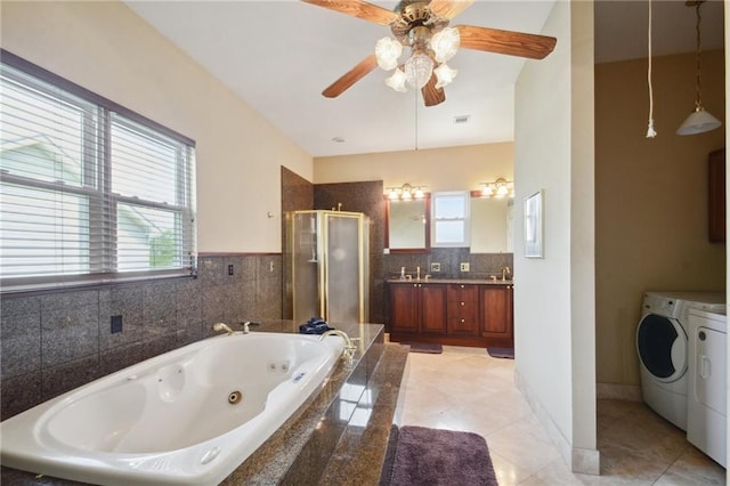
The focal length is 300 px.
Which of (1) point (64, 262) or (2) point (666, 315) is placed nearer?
(1) point (64, 262)

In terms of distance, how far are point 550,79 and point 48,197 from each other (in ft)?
9.53

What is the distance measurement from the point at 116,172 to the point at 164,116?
0.54m

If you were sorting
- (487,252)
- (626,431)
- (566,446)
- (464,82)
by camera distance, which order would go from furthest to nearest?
1. (487,252)
2. (464,82)
3. (626,431)
4. (566,446)

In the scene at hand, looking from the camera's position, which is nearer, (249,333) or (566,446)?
(566,446)

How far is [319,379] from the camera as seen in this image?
1514 mm

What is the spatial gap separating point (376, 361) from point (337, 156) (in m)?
3.32

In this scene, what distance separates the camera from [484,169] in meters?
4.25

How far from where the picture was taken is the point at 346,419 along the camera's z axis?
1529 millimetres

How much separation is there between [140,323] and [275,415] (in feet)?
4.15

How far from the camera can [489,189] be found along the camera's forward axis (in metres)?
4.20

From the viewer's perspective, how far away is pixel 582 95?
164 cm

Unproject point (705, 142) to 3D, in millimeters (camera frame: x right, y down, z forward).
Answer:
(2692, -798, 2338)

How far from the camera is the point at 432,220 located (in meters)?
4.42

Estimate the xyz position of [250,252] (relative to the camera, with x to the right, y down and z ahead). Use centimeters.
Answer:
(-117, 10, 302)

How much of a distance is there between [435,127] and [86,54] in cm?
313

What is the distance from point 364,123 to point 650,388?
140 inches

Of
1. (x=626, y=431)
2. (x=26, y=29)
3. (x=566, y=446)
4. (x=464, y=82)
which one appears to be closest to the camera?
(x=26, y=29)

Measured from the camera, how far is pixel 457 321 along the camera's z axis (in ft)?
12.8

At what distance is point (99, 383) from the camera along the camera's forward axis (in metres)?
1.38

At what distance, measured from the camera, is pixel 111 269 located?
168cm

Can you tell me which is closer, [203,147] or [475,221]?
[203,147]

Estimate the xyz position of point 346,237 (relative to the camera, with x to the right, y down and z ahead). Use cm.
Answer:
(-27, -7, 417)
